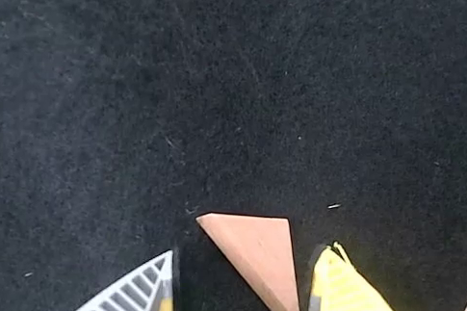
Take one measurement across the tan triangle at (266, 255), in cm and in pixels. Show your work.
Physical size ≈ 2.3 cm
Edges: (241, 277), (290, 237)
Apparent size = √((290 − 241)² + (277 − 237)²) = 63 px
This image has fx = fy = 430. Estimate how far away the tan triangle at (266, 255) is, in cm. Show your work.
Depth = focal length × physical size ÷ apparent size = 430 × 2.3 ÷ 63 = 15.7 cm
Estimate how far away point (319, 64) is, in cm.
16.8
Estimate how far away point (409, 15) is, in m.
0.17
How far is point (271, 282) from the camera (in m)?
0.16
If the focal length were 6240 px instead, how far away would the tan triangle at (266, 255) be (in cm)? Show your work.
Depth = focal length × physical size ÷ apparent size = 6240 × 2.3 ÷ 63 = 227.8 cm
